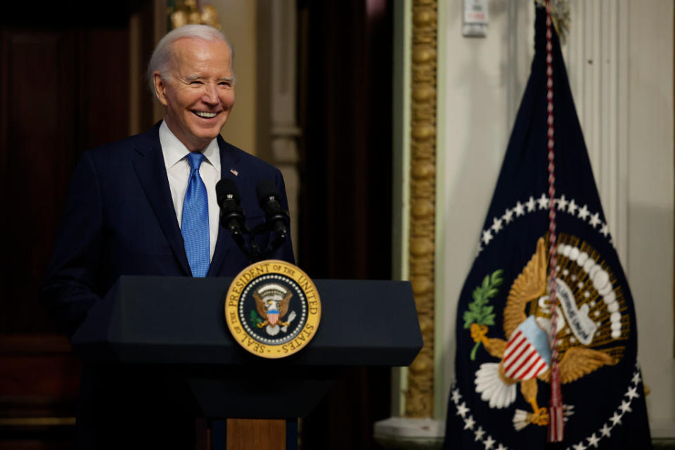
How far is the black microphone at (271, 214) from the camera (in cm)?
923.3
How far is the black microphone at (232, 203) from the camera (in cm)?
921.7
